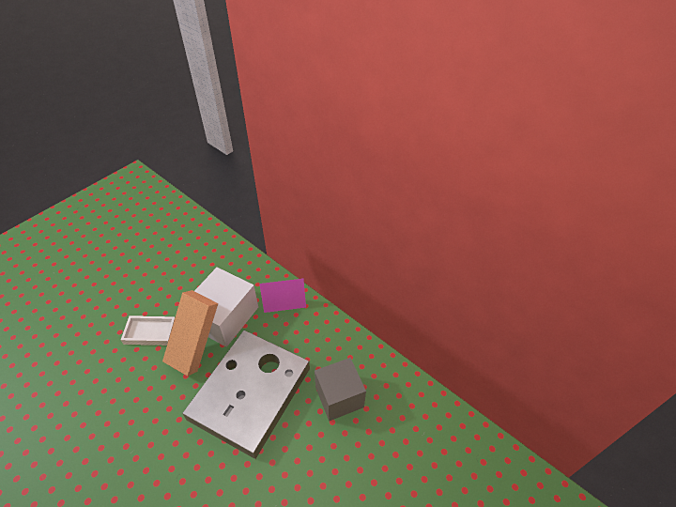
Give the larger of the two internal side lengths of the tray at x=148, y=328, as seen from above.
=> about 0.066 m
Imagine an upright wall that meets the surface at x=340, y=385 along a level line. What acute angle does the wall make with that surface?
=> about 90 deg
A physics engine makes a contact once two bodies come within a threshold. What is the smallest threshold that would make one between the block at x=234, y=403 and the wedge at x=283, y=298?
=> about 0.054 m
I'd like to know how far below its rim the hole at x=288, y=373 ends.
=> about 0.008 m
